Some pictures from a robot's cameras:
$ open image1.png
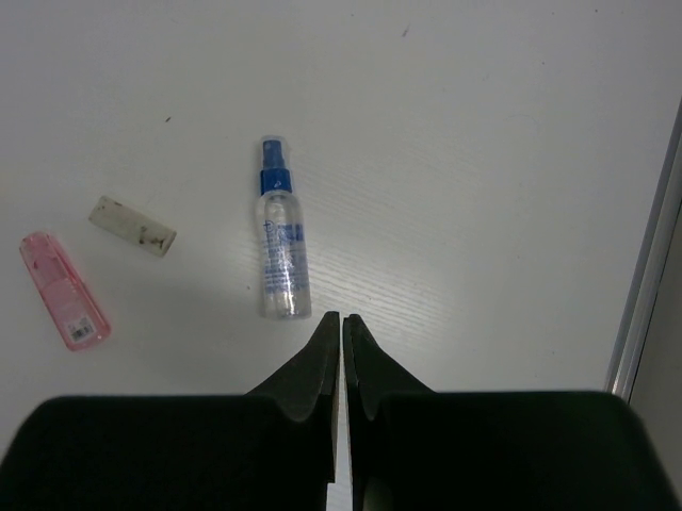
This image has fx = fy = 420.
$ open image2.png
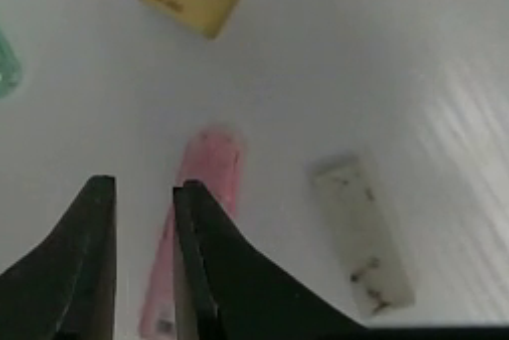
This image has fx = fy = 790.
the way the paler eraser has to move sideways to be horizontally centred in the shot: left.
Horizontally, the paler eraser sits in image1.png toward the left.
